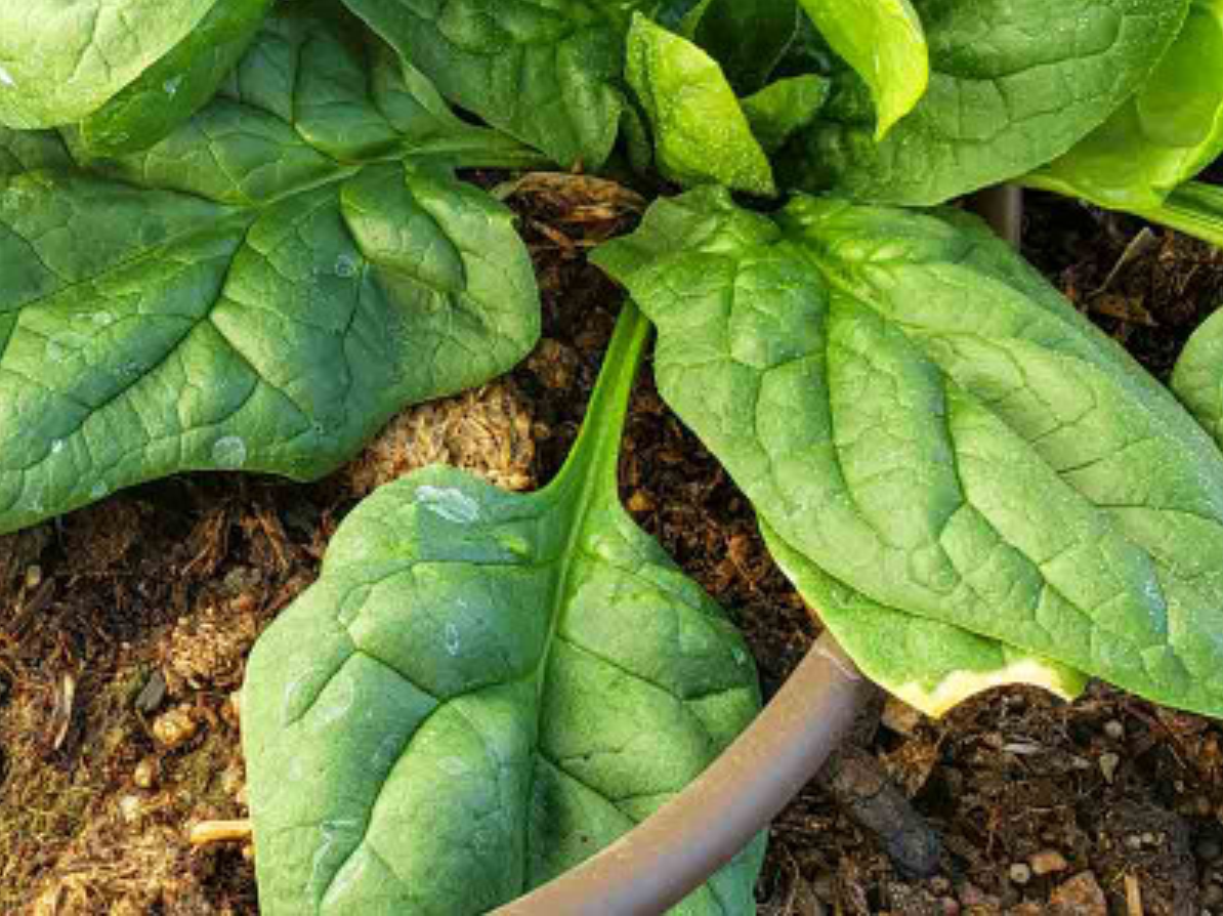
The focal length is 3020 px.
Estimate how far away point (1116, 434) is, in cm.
45.2
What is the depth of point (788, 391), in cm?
46.8
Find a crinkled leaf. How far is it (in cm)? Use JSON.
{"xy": [118, 296], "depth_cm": 48.8}
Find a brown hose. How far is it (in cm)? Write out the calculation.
Location: (739, 769)
Edges: (640, 911), (1021, 198)
Size in pixels = sqrt((1021 - 640)^2 + (911 - 198)^2) = 808 px
Physical size: about 11.7 cm
Distance from the camera = focal length * physical size / size in pixels = 3020 * 11.7 / 808 = 43.7 cm
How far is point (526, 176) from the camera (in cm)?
53.1
